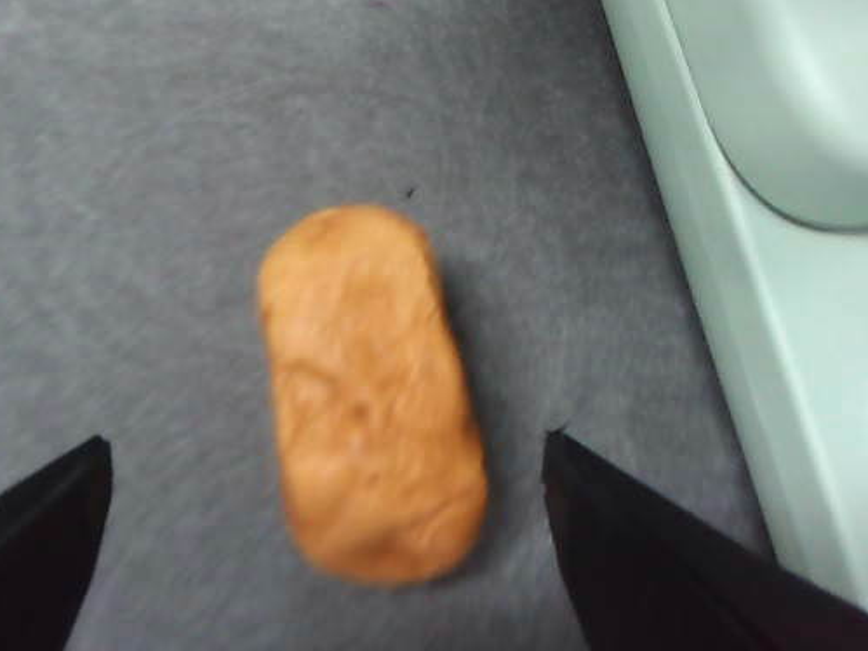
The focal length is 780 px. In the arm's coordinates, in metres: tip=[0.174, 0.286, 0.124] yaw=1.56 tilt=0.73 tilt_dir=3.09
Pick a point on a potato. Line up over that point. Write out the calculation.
Potato: pixel (369, 389)
Going straight down, the gripper lands at: (319, 494)
Error right in the image ≈ 0.012 m
Error up in the image ≈ 0.023 m
Image right, in the arm's axes = (cos(yaw), sin(yaw)) = (cos(1.56), sin(1.56)) = (0.011, 1.000)
Image up, in the arm's axes = (-sin(yaw), cos(yaw)) = (-1.000, 0.011)
Move = error right × image right + error up × image up = 0.012 × (0.011, 1.000) + 0.023 × (-1.000, 0.011) = (-0.023, 0.012) m
Goal = tip + move = (0.174, 0.286) + (-0.023, 0.012) = (0.151, 0.298) m
Length of the move = √((-0.023)² + 0.012²) = 0.026 m
Already lined up (within 0.02 m)? 0.026 ≥ 0.02, so no
